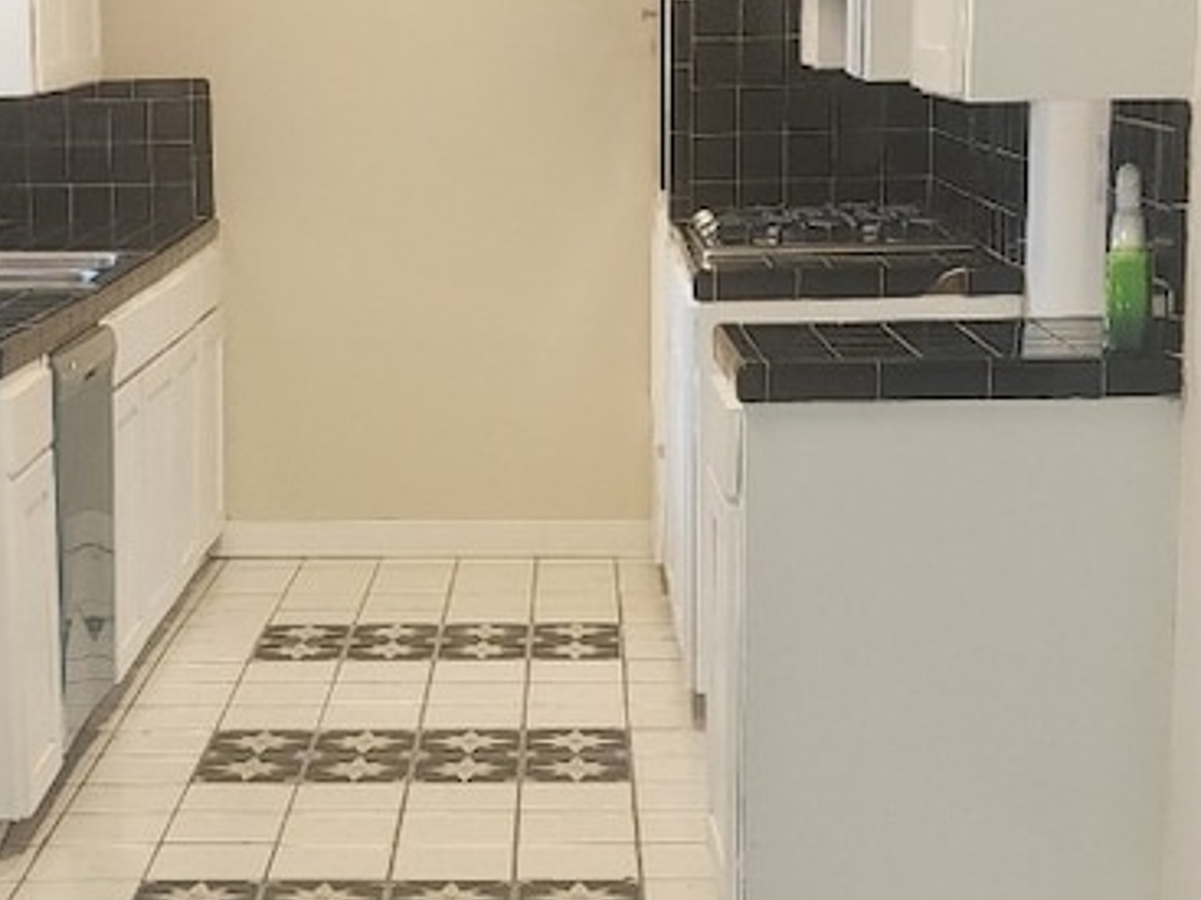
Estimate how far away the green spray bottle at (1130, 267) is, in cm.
415.2
